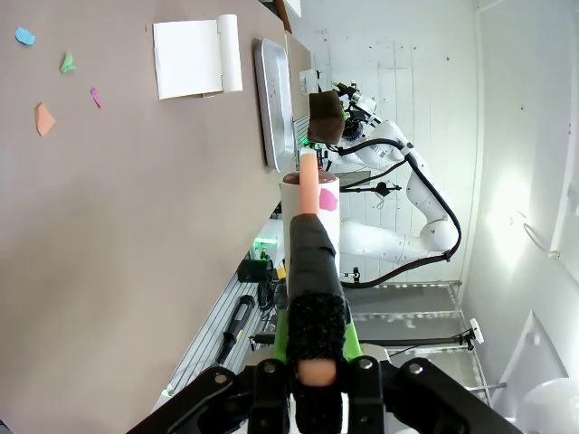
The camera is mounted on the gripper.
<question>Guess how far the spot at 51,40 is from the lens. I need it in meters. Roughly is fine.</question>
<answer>0.19</answer>
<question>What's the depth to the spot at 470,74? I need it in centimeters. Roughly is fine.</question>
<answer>309</answer>
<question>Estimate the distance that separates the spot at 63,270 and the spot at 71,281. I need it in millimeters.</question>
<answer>14</answer>
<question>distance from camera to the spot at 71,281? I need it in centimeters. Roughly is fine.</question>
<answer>24</answer>
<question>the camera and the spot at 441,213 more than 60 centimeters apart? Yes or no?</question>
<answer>Yes</answer>
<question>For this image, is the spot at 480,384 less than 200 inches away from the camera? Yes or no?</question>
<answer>Yes</answer>
